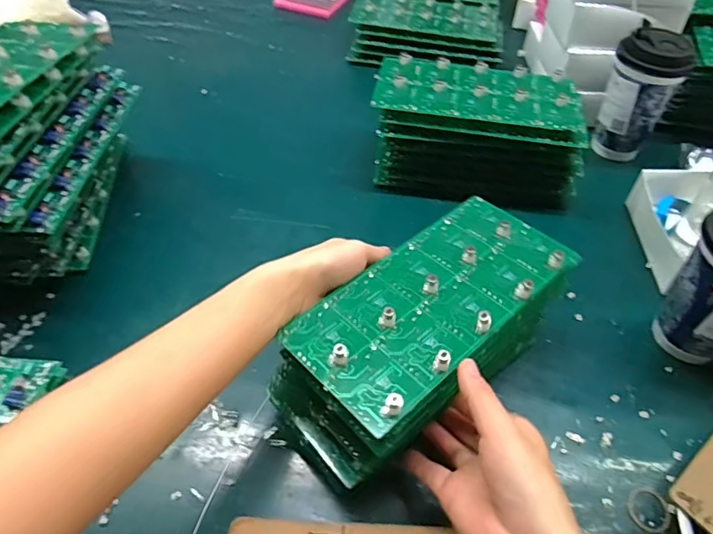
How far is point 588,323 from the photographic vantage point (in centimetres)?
49.3

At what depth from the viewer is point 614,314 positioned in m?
0.498

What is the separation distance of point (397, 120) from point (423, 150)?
0.048 meters

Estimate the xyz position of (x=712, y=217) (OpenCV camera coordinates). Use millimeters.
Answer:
(295, -41, 404)

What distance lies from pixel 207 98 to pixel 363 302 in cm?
51.7

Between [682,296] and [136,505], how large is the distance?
0.473m

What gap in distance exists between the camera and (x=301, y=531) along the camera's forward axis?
1.148 ft

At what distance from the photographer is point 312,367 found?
1.117 ft

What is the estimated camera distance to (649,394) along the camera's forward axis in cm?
44.7

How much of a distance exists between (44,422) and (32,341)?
0.277 m

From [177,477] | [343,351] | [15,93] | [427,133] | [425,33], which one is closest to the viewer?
[343,351]

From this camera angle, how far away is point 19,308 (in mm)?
493

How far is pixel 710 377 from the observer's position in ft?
1.511

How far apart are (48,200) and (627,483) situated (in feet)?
1.759

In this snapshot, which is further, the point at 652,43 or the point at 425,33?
the point at 425,33

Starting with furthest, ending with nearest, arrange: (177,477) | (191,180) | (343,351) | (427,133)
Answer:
(191,180) > (427,133) > (177,477) > (343,351)

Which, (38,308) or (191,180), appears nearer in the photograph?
(38,308)

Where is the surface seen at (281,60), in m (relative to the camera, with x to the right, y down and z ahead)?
(-0.123, -0.343, 0.854)

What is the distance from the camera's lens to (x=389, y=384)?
0.328m

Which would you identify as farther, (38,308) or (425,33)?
(425,33)

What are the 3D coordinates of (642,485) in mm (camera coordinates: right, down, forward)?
(225, 171, 387)

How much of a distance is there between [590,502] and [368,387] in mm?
207

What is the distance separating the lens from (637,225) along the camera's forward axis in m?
0.575
